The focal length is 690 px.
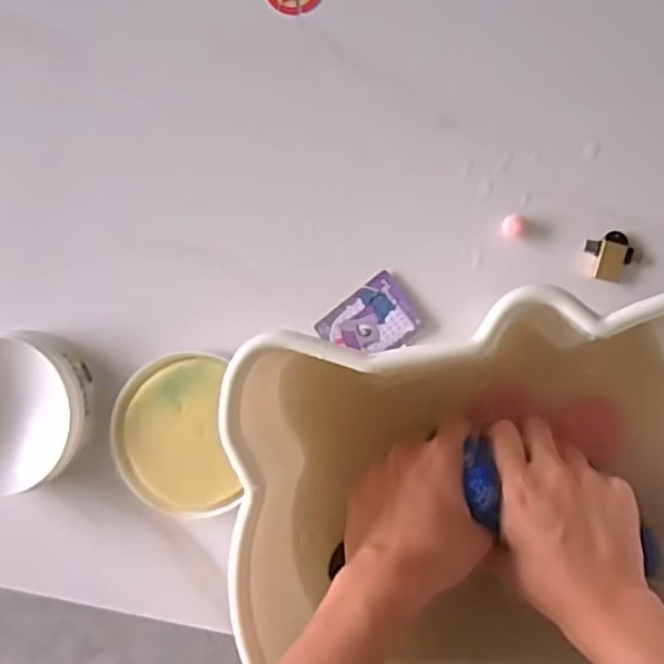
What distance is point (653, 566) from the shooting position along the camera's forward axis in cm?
38.3

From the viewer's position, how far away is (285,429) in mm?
392

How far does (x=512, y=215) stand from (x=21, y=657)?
0.903m

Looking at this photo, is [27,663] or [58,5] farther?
[27,663]

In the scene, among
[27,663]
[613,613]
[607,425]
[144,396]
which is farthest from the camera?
[27,663]

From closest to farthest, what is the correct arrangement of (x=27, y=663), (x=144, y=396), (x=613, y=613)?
(x=613, y=613), (x=144, y=396), (x=27, y=663)

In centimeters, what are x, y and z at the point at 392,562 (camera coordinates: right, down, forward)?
(3.0, 11.2, 34.4)

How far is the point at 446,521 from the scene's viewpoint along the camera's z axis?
1.203 ft

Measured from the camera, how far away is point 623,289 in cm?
41.7

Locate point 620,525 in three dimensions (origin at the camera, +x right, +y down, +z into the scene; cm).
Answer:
(15.1, 10.1, 36.4)

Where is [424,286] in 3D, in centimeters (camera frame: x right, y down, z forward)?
(5.9, -2.9, 43.7)

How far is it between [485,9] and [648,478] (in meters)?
0.299

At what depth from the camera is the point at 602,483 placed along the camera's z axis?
1.217ft

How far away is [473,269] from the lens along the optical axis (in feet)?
1.413

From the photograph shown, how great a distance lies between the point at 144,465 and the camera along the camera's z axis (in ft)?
1.467

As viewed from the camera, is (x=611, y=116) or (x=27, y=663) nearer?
(x=611, y=116)

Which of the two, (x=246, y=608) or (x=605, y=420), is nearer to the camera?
(x=246, y=608)

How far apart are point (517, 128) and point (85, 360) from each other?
0.321 meters

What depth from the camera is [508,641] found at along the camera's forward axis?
1.451ft

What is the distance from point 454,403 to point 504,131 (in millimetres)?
173

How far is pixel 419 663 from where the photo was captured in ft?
1.390

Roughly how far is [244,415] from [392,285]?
0.453ft

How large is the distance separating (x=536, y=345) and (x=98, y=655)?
2.614 feet
